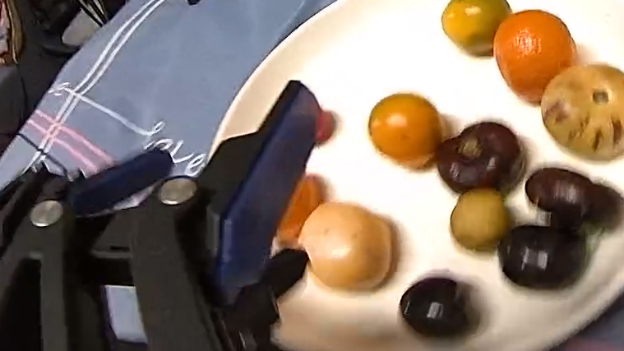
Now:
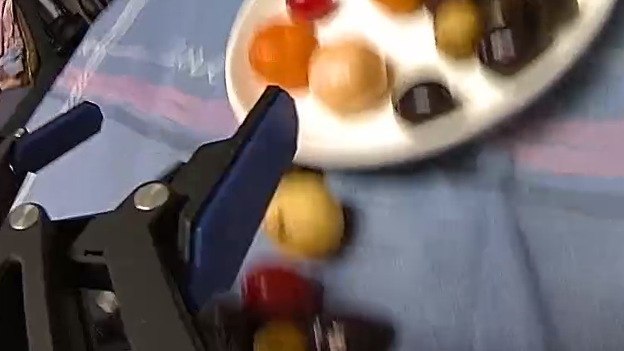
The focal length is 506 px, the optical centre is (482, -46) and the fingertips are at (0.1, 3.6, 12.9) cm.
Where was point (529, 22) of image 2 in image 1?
[566, 233]
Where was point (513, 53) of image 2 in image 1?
[543, 266]
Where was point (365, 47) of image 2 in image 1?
[367, 214]
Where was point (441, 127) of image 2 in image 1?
out of view
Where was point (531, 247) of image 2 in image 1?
out of view
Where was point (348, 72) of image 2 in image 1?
[347, 245]
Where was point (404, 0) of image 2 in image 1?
[414, 152]
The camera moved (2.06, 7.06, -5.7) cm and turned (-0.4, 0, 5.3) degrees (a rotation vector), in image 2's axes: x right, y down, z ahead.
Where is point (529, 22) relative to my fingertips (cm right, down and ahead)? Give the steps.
In image 1: (566, 233)
Lens distortion: too large to triangulate
Depth ≈ 22.6 cm
Right of the camera = (x - centre x) × depth / focal length = (529 - 482) × 22.6 / 506 = 2.1 cm
Down from the camera = (y - centre y) × depth / focal length = (22 - (-46)) × 22.6 / 506 = 3.0 cm
Offset = (right, down, depth) - fingertips = (2.1, 3.0, 22.6) - (0.1, 3.6, 12.9) = (2.0, -0.6, 9.7) cm
Between the fingers? no
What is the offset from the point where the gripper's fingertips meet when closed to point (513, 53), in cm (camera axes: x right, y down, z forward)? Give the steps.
In image 1: (543, 266)
Lens distortion: too large to triangulate
Depth ≈ 21.8 cm
Right of the camera = (x - centre x) × depth / focal length = (513 - 482) × 21.8 / 506 = 1.3 cm
Down from the camera = (y - centre y) × depth / focal length = (53 - (-46)) × 21.8 / 506 = 4.3 cm
Offset = (right, down, depth) - fingertips = (1.3, 4.3, 21.8) - (0.1, 3.6, 12.9) = (1.2, 0.7, 8.9) cm
Between the fingers? no
